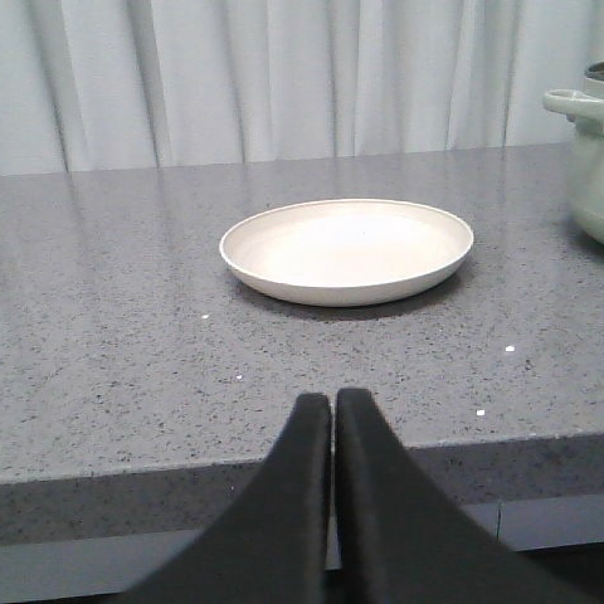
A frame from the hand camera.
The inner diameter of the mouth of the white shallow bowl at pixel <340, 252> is 7.4 inches.
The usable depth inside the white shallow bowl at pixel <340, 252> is 0.9 inches.
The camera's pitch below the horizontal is 26 deg.
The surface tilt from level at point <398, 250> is 3 deg.
